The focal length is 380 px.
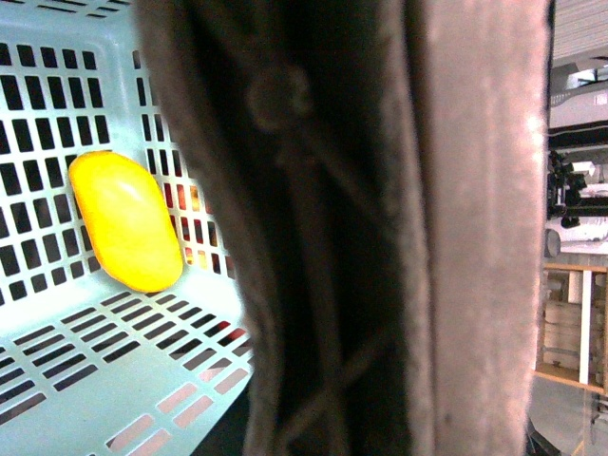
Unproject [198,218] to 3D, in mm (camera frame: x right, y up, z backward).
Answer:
(-84, 12, -302)

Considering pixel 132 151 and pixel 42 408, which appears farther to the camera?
pixel 132 151

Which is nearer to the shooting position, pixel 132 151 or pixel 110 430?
pixel 110 430

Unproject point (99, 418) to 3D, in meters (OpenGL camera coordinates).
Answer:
(-0.108, -0.098, -0.198)

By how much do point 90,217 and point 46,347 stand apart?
0.300 ft

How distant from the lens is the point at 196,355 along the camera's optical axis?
0.798 feet

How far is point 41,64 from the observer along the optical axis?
0.808 ft

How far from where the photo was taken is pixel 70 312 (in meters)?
0.287

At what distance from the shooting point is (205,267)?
31.3 centimetres

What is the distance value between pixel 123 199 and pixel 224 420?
8.92 inches

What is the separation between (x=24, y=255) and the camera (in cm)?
26.7

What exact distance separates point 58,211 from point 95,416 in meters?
0.153

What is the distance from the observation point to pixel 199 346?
0.827 feet

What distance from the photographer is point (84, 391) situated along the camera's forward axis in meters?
0.215

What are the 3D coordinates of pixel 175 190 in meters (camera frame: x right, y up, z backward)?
(-0.102, 0.034, -0.302)

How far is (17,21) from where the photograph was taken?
243 millimetres

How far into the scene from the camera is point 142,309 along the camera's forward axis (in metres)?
0.291

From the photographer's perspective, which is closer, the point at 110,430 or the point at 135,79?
the point at 110,430

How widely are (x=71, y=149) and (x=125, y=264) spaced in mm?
89

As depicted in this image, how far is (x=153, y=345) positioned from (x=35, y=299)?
102mm

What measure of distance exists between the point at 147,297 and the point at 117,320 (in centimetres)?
3.3
